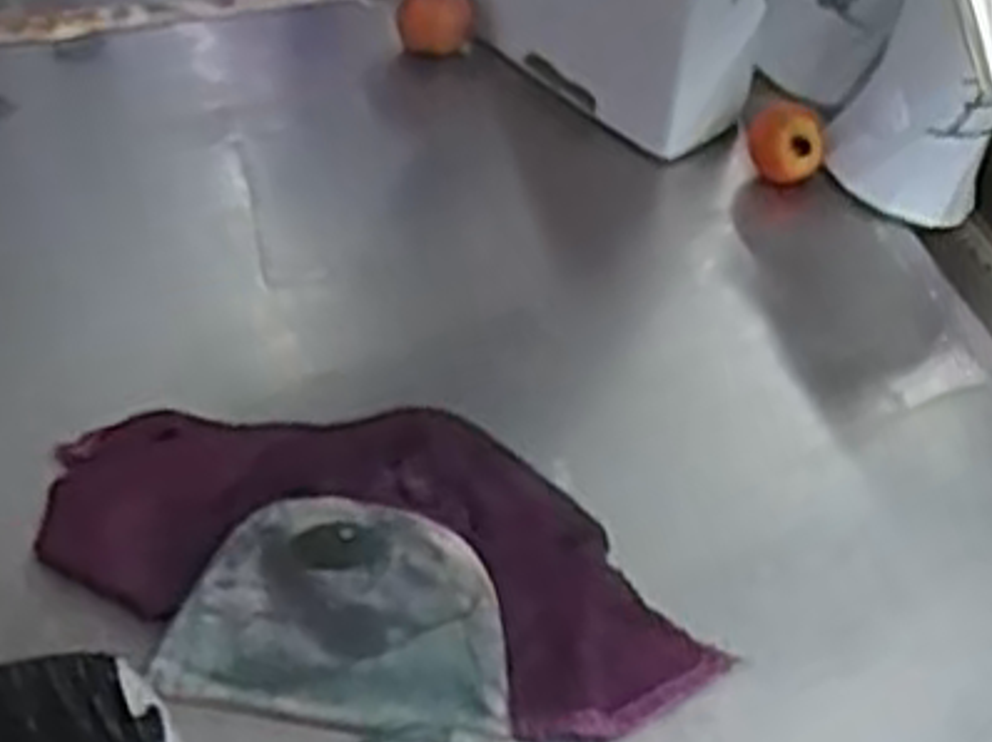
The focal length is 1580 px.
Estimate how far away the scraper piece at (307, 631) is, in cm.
39.4
